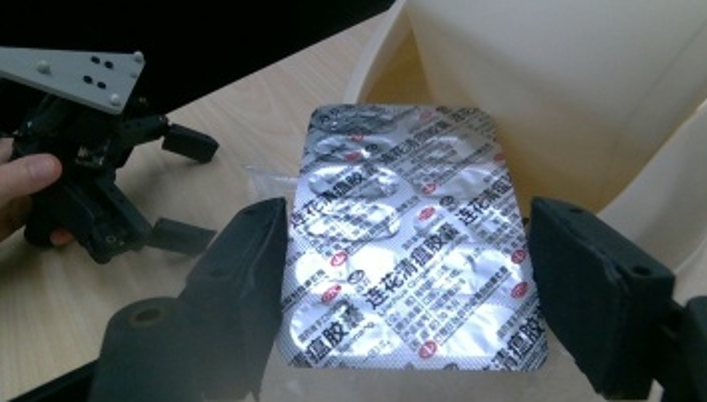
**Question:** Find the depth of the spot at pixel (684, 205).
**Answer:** ~4.3 inches

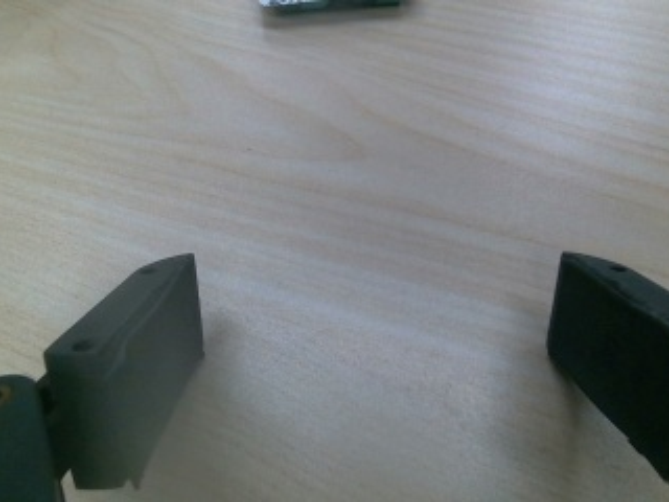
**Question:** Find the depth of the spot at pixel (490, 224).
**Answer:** ~4.8 inches

